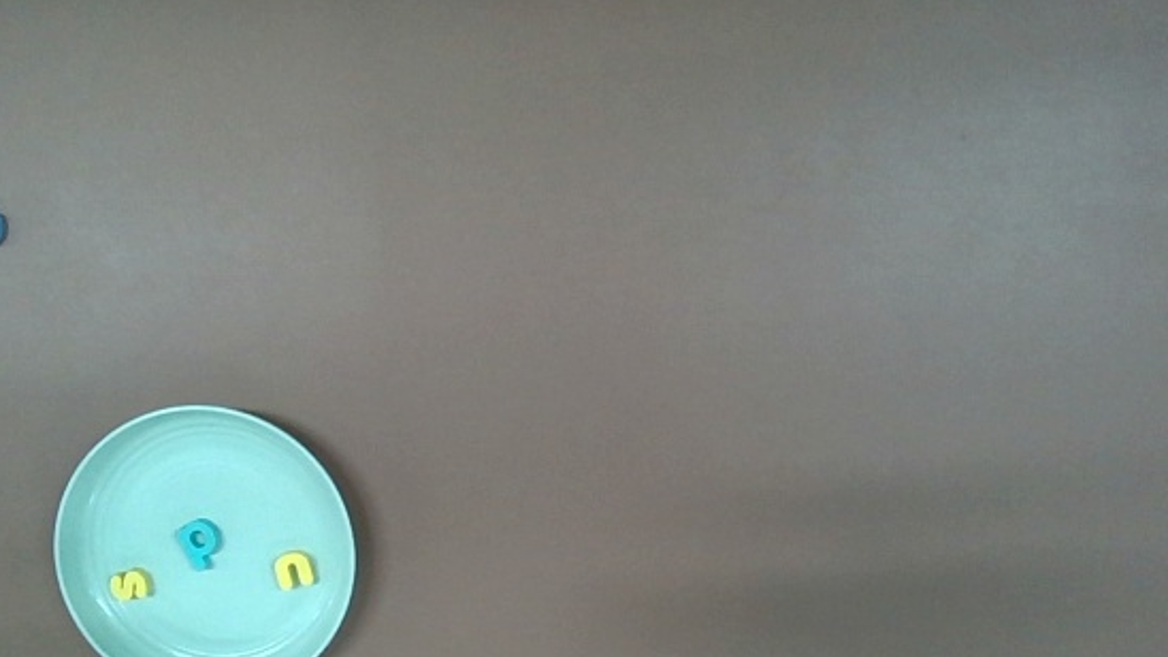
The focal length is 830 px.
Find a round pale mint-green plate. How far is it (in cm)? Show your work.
Position in the image: (218, 634)
Edge pixels: (56, 552), (354, 552)
Span in pixels = 354 − 56 = 298 px
Real span ≈ 19.7 cm
Distance = focal length × real span / span in pixels = 830 × 19.7 / 298 = 54.9 cm
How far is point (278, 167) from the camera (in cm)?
53.2
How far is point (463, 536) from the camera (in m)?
0.56
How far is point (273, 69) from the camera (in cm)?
52.6
